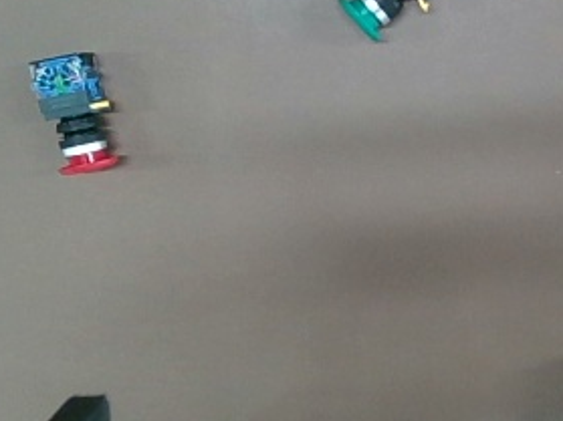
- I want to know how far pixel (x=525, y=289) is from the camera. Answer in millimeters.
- That's 539mm.
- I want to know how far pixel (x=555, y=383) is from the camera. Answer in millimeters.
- That's 554mm.
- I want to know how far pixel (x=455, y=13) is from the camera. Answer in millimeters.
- That's 496mm.
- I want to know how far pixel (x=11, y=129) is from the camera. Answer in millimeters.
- That's 572mm.
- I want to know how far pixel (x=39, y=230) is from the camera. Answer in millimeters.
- That's 588mm.
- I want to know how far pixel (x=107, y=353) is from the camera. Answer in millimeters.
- That's 605mm.
